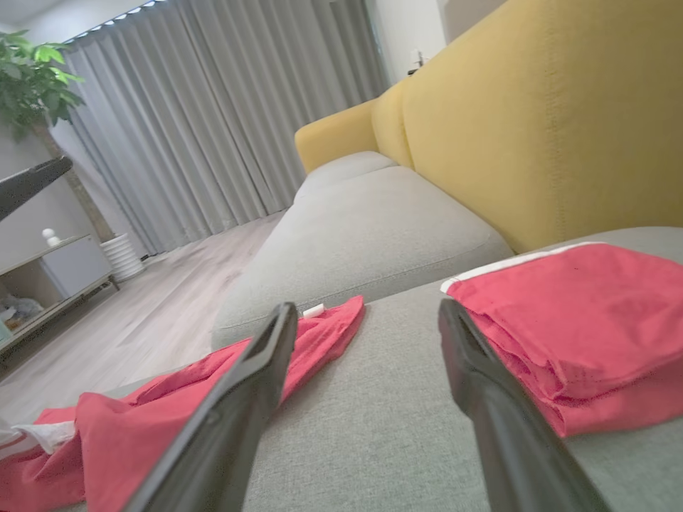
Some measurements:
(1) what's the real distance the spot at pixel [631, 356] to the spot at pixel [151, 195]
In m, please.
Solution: 4.09 meters
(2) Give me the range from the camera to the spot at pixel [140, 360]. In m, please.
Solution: 1.45 meters
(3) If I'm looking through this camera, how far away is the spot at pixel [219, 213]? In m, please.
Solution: 3.71 meters
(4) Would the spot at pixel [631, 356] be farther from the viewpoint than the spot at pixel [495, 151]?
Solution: no
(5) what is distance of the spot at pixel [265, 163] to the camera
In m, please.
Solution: 3.57 meters
